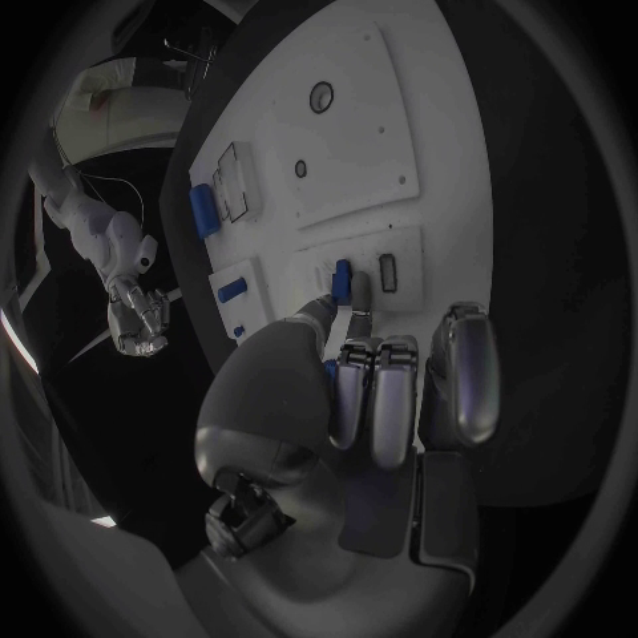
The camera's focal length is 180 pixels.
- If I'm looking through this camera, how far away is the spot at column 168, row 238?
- 412 millimetres
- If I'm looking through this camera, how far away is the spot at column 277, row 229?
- 177 millimetres
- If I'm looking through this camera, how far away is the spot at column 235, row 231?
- 215 millimetres
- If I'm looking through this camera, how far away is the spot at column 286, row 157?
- 133 millimetres
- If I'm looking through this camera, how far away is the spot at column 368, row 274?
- 136 millimetres
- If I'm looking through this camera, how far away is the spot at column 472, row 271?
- 99 millimetres
